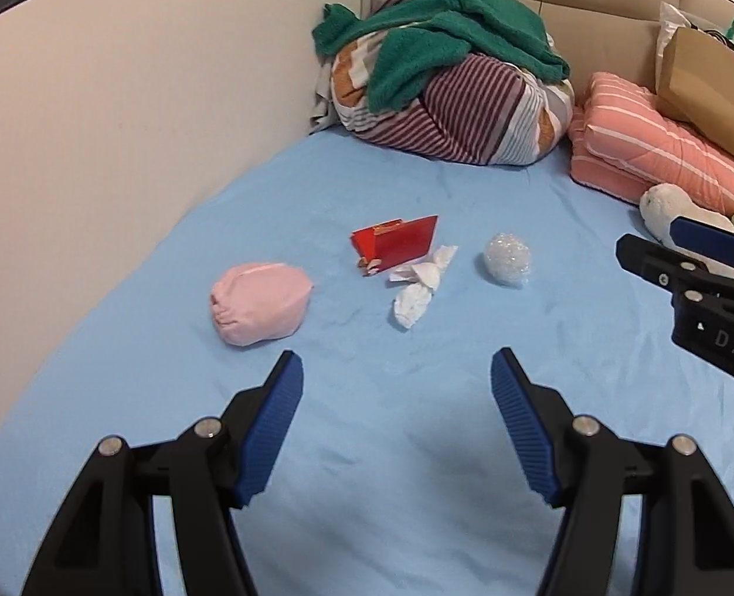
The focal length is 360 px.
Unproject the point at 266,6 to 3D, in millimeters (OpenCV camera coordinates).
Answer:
(-217, -569, 522)

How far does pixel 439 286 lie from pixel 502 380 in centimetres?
36.9

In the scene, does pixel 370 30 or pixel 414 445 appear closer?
pixel 414 445

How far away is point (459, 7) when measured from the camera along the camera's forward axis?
0.565m

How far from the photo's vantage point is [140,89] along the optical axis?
1.345ft

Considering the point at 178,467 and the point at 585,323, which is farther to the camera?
the point at 585,323

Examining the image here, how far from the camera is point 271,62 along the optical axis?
2.022ft

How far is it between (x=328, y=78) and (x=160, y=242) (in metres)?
0.543

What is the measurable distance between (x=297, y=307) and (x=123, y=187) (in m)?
0.369

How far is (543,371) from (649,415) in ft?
0.505

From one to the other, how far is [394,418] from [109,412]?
34.8cm

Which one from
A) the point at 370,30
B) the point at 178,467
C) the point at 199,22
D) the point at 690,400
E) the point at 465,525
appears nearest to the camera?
the point at 178,467

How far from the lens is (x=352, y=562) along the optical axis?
10.10 inches

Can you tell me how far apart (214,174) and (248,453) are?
67.3 centimetres

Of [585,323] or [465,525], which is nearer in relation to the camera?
[465,525]

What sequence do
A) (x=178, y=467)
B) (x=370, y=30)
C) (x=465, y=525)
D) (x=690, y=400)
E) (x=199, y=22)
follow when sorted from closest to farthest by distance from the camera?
1. (x=178, y=467)
2. (x=465, y=525)
3. (x=690, y=400)
4. (x=199, y=22)
5. (x=370, y=30)

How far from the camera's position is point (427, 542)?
26.6cm

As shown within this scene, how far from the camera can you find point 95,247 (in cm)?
44.8

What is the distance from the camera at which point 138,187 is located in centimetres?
48.8

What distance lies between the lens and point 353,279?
483 millimetres

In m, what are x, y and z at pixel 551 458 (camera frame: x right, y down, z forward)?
(0.041, 0.038, 0.068)

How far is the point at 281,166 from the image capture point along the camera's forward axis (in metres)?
0.704

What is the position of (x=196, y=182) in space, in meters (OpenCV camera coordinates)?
(-0.325, -0.208, 0.597)
